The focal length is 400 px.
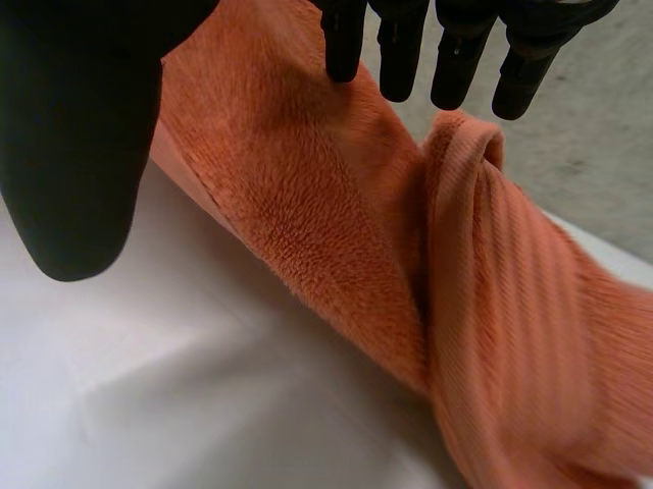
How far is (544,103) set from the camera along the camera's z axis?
56.2 centimetres

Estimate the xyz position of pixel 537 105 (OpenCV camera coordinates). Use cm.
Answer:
(30.5, -19.3, 56.7)

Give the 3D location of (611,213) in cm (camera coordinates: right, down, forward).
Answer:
(39.6, -3.8, 54.6)

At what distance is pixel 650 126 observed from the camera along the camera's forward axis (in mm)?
501

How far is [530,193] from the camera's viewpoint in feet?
1.961

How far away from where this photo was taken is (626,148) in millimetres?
520

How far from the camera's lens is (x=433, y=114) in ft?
2.150

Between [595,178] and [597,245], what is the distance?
0.309ft

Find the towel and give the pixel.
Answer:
(307, 204)

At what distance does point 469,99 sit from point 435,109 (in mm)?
56

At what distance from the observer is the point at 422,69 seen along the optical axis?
0.646 meters

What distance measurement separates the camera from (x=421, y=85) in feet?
2.144

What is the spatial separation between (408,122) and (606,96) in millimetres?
278

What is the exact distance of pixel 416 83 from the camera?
2.156 feet
